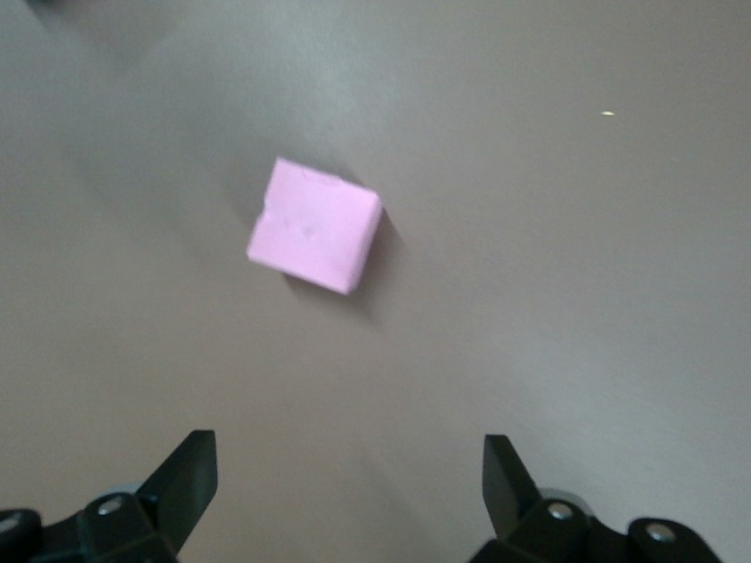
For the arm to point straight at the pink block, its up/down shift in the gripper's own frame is 8.6 cm up.
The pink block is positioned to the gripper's left.
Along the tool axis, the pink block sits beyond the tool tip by 10.5 cm.
